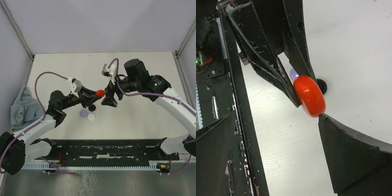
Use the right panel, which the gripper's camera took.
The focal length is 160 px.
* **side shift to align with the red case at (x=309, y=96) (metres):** right by 0.033
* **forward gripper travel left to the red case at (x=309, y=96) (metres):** 0.022
